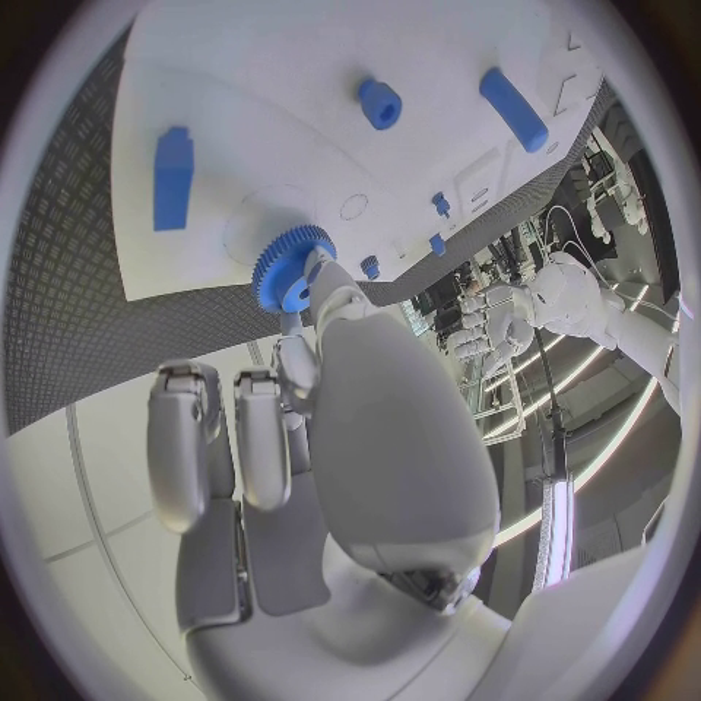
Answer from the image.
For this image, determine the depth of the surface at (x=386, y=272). That's 12.1 inches.
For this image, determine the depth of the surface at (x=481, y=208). That's 8.5 inches.
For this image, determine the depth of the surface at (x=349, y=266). That's 8.9 inches.
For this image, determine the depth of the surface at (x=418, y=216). That's 7.4 inches.
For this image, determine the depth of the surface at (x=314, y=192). That's 4.1 inches.
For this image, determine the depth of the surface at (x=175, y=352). That's 6.9 inches.
